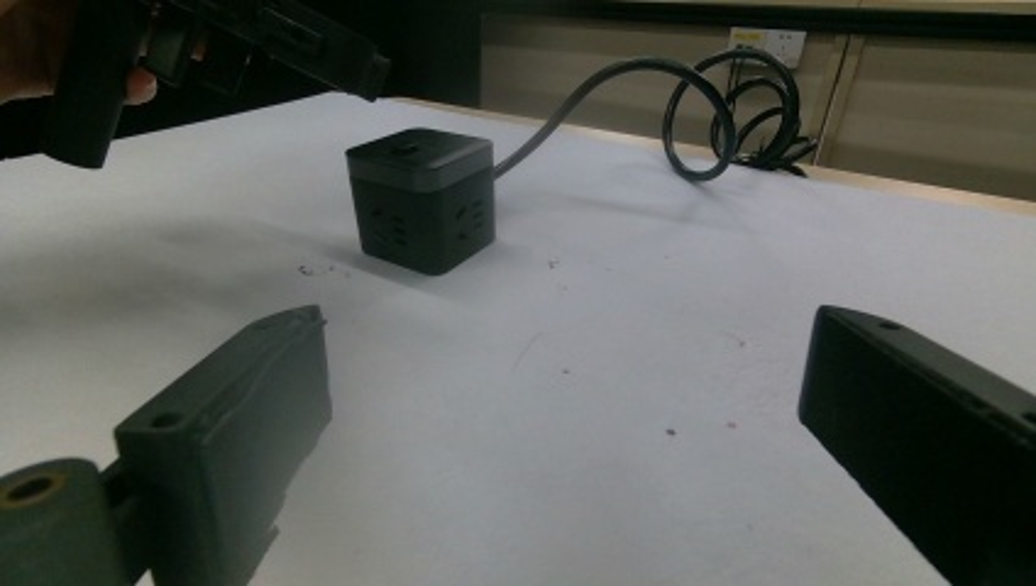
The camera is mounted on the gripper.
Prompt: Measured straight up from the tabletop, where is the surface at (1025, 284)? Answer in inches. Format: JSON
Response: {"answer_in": 0.0}

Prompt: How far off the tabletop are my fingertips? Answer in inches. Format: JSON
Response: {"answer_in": 2.8}

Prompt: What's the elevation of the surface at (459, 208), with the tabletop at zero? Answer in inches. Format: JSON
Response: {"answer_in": 1.3}

